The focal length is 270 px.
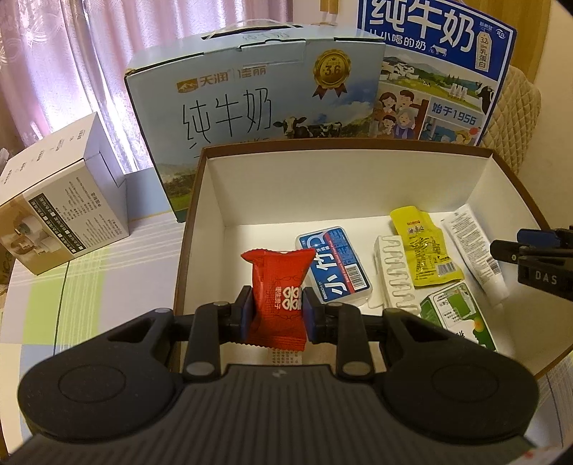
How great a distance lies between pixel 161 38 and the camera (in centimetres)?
85.9

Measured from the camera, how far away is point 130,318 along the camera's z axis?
0.854 feet

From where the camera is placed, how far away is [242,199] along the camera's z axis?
0.298 metres

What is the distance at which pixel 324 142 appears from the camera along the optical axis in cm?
25.3

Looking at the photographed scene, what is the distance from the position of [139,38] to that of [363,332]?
50.70 inches

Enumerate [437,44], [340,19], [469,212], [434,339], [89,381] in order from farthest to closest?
[340,19] > [469,212] > [437,44] > [434,339] > [89,381]

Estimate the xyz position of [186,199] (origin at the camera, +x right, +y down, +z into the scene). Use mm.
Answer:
(-117, -36, 318)

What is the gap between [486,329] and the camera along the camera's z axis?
20.4 cm

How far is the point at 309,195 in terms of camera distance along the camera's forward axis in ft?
0.998

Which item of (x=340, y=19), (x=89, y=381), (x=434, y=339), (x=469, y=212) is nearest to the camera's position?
(x=89, y=381)

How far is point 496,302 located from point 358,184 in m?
0.238

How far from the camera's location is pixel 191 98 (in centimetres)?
22.5

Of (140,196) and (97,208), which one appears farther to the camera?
(140,196)

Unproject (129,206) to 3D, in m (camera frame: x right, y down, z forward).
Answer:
(-0.235, -0.034, 0.368)

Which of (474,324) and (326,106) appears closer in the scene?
(474,324)

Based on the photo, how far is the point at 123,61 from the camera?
860 millimetres

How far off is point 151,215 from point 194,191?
0.180 metres

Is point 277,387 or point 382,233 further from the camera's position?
point 382,233

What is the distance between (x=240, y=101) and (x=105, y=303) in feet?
0.927

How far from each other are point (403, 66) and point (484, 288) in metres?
0.322

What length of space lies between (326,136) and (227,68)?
0.157 m

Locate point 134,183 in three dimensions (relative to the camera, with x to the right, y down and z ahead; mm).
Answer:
(-247, -75, 401)

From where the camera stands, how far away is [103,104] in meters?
0.964
